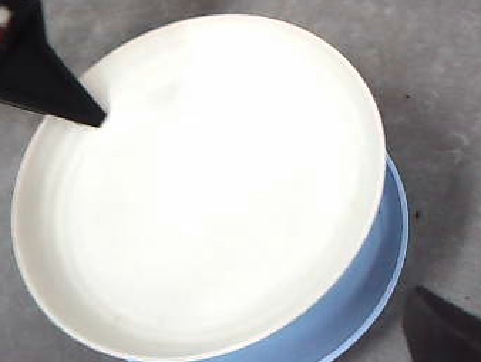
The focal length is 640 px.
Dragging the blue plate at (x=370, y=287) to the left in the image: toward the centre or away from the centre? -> Toward the centre
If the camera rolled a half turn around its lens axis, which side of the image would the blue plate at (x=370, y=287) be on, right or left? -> Left
